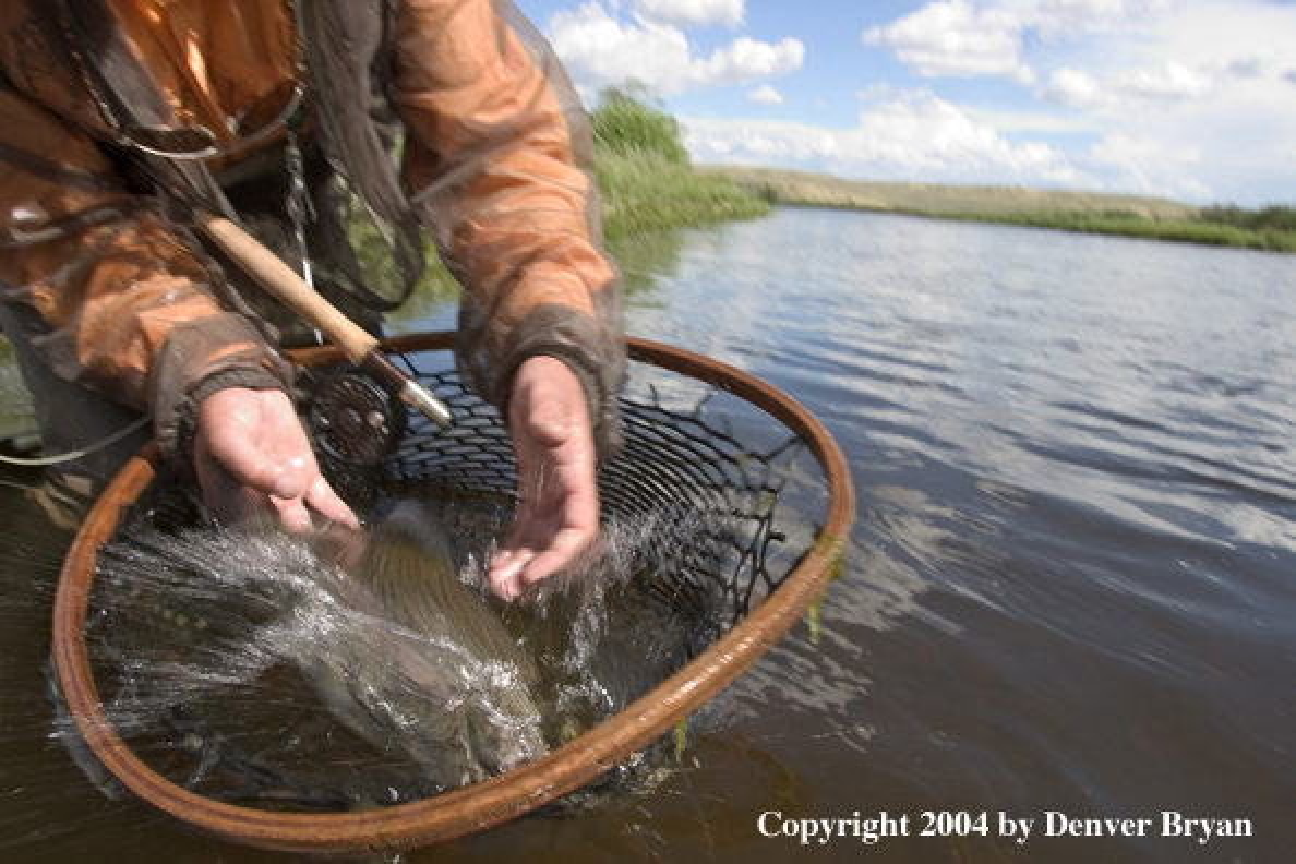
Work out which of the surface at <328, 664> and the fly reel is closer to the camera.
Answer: The surface at <328, 664>
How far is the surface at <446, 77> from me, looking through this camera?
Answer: 689mm
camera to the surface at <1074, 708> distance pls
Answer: 678mm
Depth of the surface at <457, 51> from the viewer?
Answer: 683mm
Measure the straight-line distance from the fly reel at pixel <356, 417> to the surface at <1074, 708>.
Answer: 624mm
